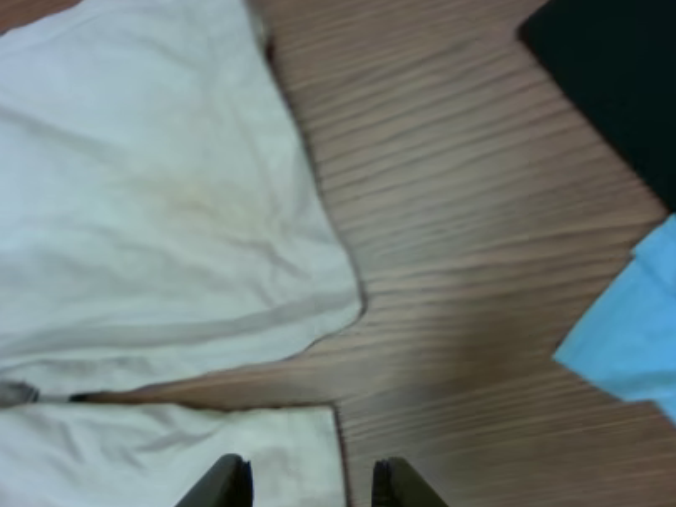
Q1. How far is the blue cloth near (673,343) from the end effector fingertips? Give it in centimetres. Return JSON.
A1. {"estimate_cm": 28.3}

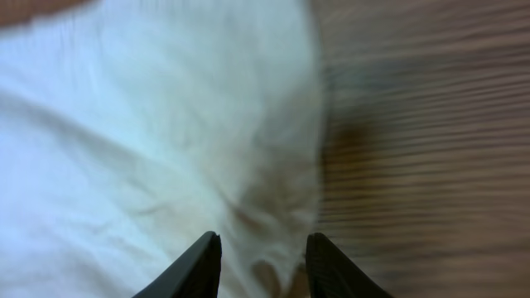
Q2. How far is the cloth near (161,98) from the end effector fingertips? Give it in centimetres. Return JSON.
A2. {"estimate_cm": 11.0}

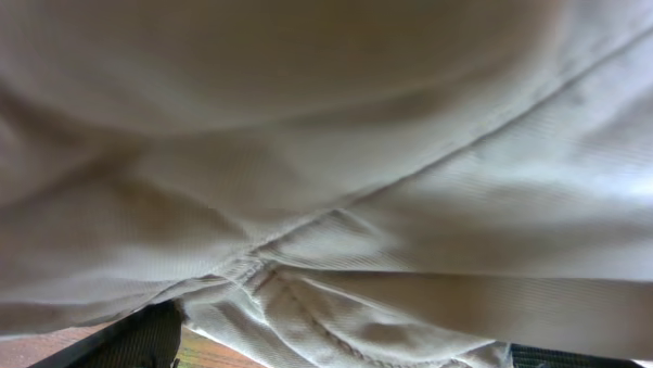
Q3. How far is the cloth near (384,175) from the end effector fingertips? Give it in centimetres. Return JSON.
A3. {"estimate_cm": 4.6}

